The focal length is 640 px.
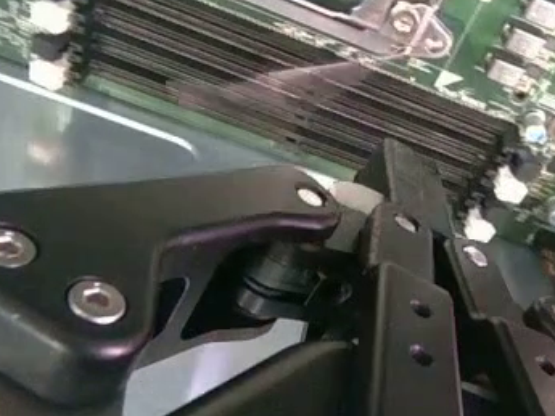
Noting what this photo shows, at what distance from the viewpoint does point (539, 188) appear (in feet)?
0.717

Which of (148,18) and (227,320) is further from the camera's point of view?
(148,18)

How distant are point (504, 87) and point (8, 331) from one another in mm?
169

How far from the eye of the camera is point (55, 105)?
22.2 cm

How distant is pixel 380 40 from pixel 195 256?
12.2 centimetres

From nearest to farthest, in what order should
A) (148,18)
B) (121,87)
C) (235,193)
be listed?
(235,193) → (148,18) → (121,87)

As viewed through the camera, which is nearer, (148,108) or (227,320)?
(227,320)

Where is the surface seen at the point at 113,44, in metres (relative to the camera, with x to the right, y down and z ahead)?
(-0.052, -0.052, 0.210)

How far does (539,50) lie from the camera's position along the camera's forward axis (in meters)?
0.178

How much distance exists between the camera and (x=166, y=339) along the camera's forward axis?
0.321ft

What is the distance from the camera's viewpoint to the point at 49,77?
0.680 feet

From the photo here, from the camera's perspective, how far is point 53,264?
7.5cm

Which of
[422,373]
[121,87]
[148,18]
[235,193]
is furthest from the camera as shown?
[121,87]

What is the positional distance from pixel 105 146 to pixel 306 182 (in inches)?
4.69

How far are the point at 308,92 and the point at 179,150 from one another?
0.049m

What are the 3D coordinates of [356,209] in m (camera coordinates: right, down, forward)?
(0.016, 0.000, 0.124)

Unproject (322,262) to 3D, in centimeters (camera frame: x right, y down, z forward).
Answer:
(0.8, 0.9, 11.1)

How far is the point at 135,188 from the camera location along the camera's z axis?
3.66 inches

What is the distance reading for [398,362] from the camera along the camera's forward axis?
77 millimetres

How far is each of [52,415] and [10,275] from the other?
0.051 feet

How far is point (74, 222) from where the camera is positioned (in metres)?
0.082

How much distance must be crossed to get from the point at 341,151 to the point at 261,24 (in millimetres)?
52

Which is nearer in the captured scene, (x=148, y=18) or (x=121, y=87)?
(x=148, y=18)
